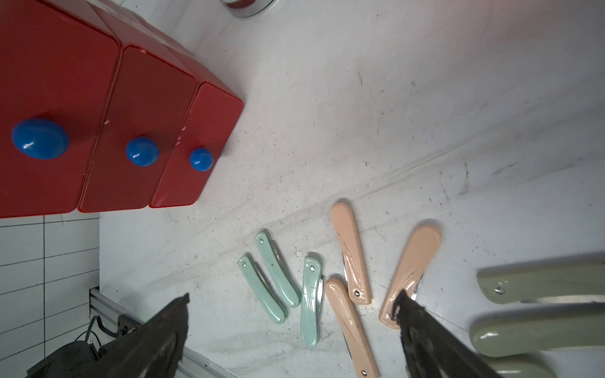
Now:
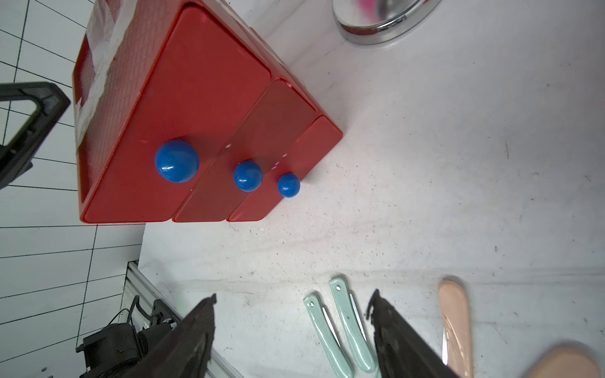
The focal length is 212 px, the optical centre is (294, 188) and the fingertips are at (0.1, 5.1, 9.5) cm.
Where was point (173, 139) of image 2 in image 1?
[29, 118]
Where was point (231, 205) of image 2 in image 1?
[146, 188]
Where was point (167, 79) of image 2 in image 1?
out of view
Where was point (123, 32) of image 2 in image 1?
out of view
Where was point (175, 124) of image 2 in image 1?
[26, 102]
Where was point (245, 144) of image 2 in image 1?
[128, 120]
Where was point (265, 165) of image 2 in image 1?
[163, 140]
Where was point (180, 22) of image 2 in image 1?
out of view
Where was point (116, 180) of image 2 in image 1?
out of view
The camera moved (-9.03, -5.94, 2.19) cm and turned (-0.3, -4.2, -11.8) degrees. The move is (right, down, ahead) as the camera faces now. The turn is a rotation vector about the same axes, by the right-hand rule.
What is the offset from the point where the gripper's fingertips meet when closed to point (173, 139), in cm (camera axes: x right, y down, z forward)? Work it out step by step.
Same point in image 1: (29, 118)
Lens distortion: small
Without the rotation = (29, 118) rotated by (0.3, 4.2, 11.8) degrees = (83, 75)
Parallax in x = 83 − 173 = -90 px
Pixels from centre = 83 − 294 = -211 px
Depth = (focal length × move right − pixels from centre × move ahead) / parallax = (212 × (-9.03) − (-211) × 2.19) / (-90) = (-1914.36 − (-462.09)) / (-90) = -1452.27 / (-90) = 16.1 cm
Right of the camera ≈ -9.2 cm
Down from the camera ≈ -3.5 cm
From the fingertips = (right, down, depth) − fingertips = (-9.2, -3.5, 16.1) − (0.1, 5.1, 9.5) = (-9.3, -8.6, 6.6) cm
Between the fingers? no
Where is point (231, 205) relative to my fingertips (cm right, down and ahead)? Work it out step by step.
Same point in image 1: (146, 188)
Lens distortion: small
Without the rotation = (146, 188) rotated by (0.3, 4.2, 11.8) degrees = (171, 160)
Parallax in x = 171 − 231 = -60 px
Pixels from centre = 171 − 294 = -123 px
Depth = (focal length × move right − pixels from centre × move ahead) / parallax = (212 × (-9.03) − (-123) × 2.19) / (-60) = (-1914.36 − (-269.37)) / (-60) = -1644.99 / (-60) = 27.4 cm
Right of the camera ≈ -8.0 cm
Down from the camera ≈ 2.0 cm
From the fingertips = (right, down, depth) − fingertips = (-8.0, 2.0, 27.4) − (0.1, 5.1, 9.5) = (-8.1, -3.1, 17.9) cm
Between the fingers? no
